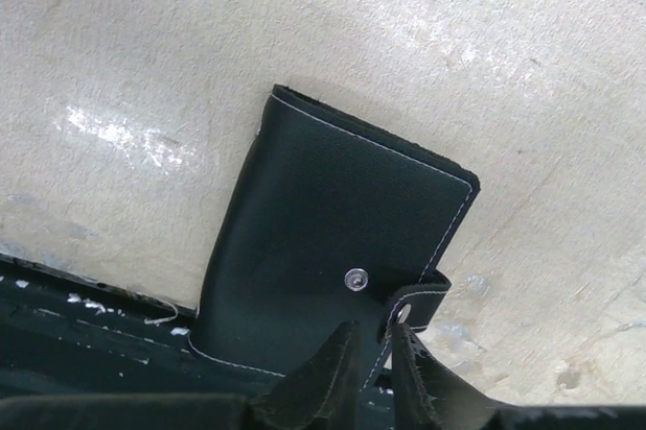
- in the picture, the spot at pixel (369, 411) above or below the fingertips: below
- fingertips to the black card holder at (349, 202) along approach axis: 0.038 m
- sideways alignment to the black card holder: left by 0.009 m
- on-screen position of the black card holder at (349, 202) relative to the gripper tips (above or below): above
